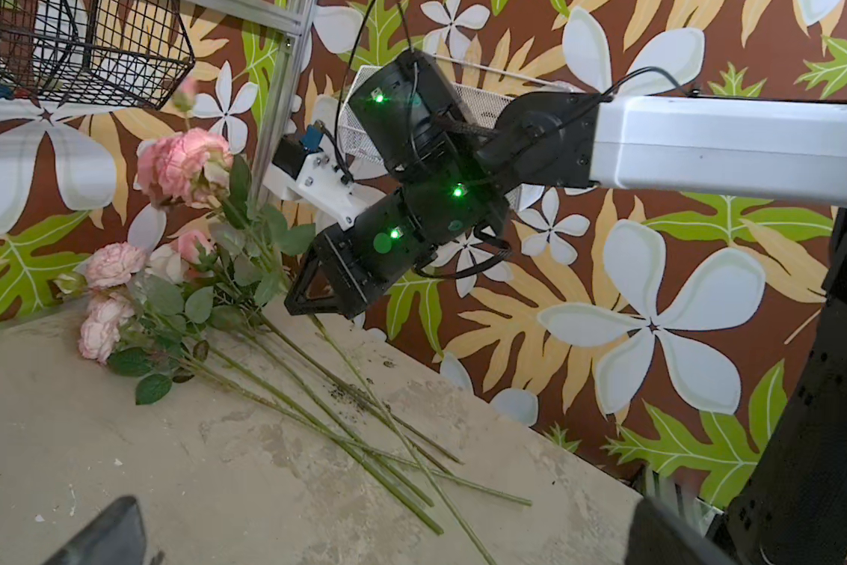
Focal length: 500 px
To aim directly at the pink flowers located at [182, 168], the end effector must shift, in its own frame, down.
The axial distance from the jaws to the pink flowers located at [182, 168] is 0.383 metres.
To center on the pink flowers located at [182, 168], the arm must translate left.
